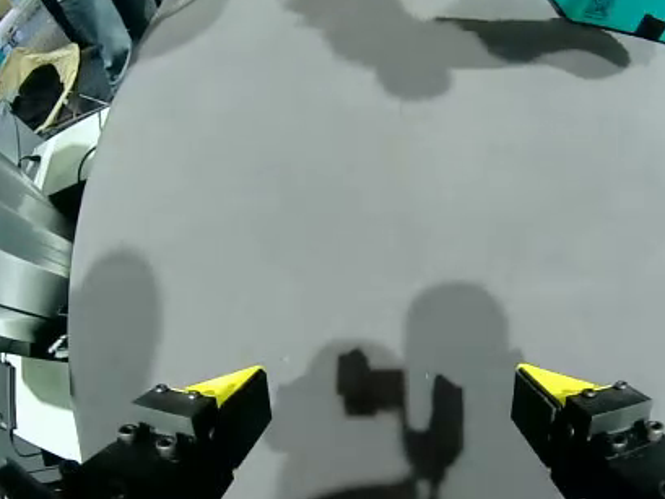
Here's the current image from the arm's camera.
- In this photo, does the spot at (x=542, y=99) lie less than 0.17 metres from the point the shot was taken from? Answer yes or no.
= no
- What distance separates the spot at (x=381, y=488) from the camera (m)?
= 0.198
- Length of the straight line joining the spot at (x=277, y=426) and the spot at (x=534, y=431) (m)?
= 0.193
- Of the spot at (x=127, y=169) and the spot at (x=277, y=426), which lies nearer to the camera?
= spot at (x=277, y=426)
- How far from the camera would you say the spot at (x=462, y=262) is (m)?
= 0.237
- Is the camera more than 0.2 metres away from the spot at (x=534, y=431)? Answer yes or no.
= no
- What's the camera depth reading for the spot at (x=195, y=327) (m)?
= 0.258
